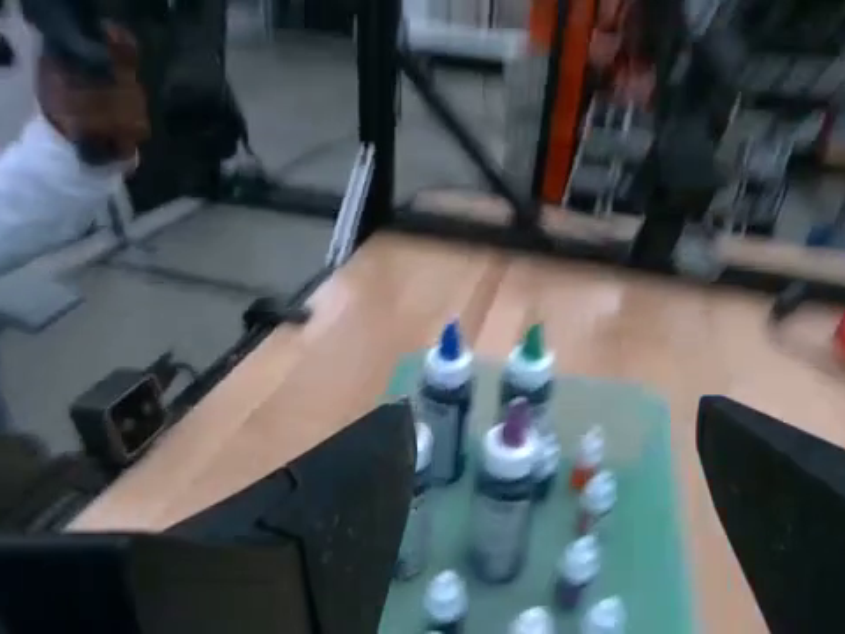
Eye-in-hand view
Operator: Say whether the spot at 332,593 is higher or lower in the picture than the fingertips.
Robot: In the picture, the spot at 332,593 appears lower than the fingertips.
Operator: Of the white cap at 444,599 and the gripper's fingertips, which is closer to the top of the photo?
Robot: The gripper's fingertips are closer to the top edge than the white cap at 444,599.
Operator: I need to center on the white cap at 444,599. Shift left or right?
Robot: Confirmed: left.
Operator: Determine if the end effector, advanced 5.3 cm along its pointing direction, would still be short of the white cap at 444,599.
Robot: Yep.
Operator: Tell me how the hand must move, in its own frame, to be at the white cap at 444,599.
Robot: It's 4.0 cm left, 16.8 cm down and 11.3 cm forward in the gripper's frame.
